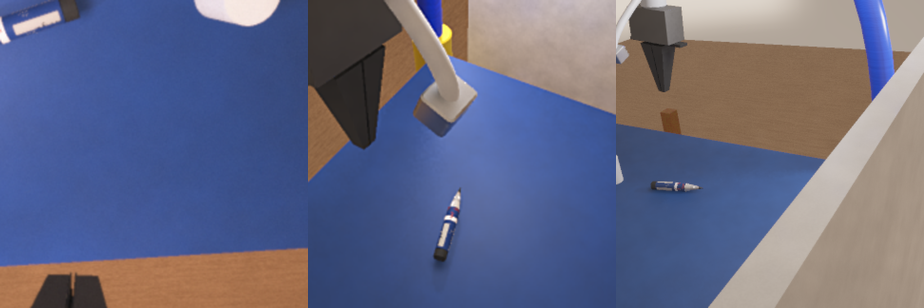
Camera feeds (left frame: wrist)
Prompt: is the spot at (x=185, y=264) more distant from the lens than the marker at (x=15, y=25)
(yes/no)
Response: yes

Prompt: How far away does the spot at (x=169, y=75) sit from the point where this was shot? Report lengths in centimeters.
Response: Close to 30.4cm.

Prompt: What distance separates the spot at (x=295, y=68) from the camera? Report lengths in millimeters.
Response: It's roughly 326mm from the lens.

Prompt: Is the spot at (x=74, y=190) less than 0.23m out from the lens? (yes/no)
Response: no

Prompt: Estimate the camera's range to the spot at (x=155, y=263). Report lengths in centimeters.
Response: About 162.3cm.

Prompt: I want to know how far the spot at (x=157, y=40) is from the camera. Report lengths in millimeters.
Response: Roughly 289mm.

